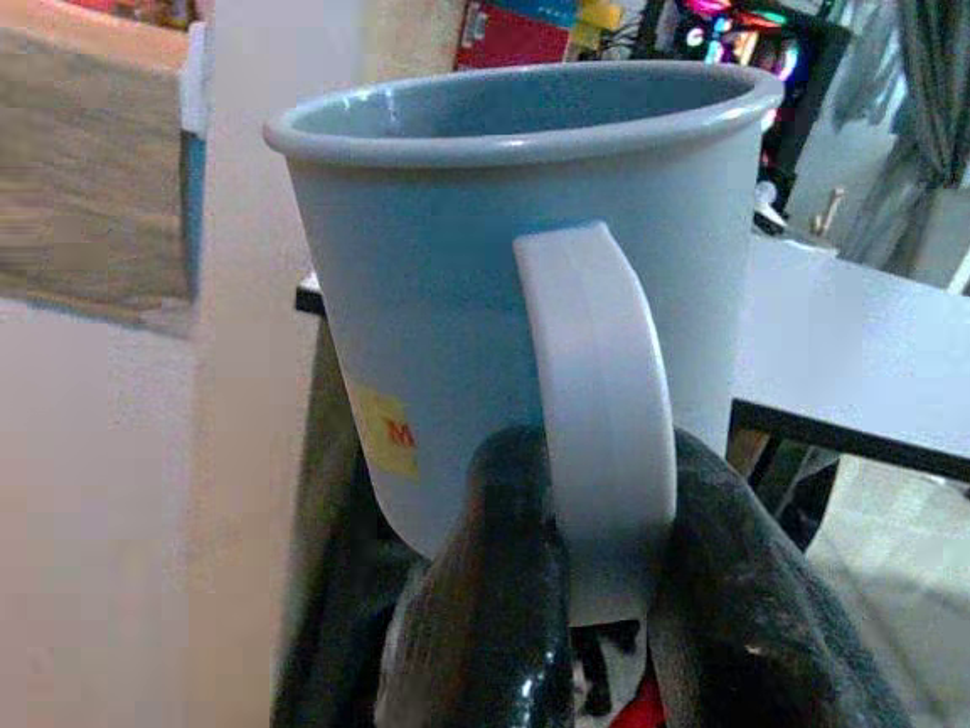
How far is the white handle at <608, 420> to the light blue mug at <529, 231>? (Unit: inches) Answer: 1 inch
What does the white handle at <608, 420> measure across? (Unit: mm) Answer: 13 millimeters
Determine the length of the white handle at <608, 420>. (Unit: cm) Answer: 5 centimeters
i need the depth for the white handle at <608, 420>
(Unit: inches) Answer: 3 inches
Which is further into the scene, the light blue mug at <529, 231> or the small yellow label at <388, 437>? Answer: The small yellow label
